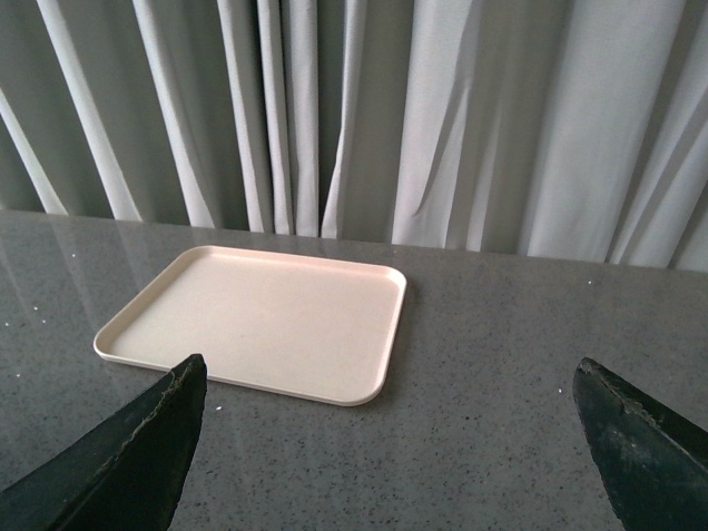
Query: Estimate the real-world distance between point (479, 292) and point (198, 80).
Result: approx. 17.9 inches
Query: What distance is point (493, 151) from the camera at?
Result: approx. 21.1 inches
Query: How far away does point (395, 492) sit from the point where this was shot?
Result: approx. 12.7 inches
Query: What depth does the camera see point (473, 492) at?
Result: approx. 12.7 inches
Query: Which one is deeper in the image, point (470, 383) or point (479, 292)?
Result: point (479, 292)
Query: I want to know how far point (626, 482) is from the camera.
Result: approx. 3.2 inches
